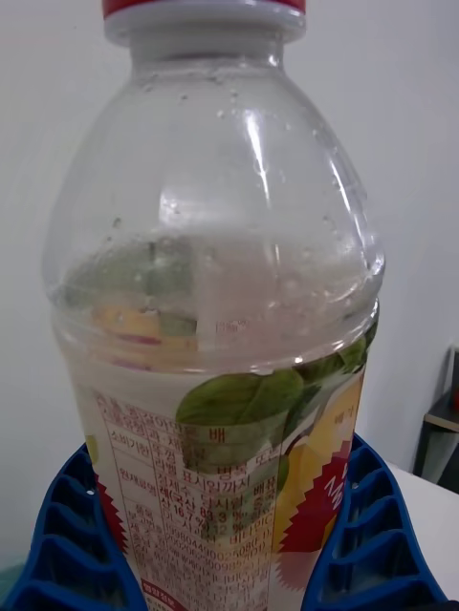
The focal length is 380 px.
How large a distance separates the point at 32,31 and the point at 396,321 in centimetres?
74.2

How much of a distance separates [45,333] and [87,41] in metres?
0.190

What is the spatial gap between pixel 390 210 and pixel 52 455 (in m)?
0.595

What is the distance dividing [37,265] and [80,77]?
123 millimetres

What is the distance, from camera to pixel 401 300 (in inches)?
29.72

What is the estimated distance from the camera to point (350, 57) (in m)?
0.436

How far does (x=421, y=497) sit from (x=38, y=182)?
861 mm

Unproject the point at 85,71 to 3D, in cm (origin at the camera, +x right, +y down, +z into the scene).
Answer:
(-9.1, -15.1, 23.7)

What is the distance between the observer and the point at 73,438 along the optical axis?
283 millimetres

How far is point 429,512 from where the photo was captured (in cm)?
69.8

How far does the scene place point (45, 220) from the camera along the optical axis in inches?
9.34

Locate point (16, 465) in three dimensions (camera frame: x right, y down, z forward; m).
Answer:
(-0.144, 0.108, 0.254)

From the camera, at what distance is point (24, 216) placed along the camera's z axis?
228mm

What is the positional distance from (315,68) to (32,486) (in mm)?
468

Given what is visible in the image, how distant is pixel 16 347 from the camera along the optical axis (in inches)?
9.45

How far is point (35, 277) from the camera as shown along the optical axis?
23.9cm

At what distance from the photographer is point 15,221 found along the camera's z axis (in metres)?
0.225

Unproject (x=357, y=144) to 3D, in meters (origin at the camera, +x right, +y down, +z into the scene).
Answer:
(0.171, -0.216, 0.494)
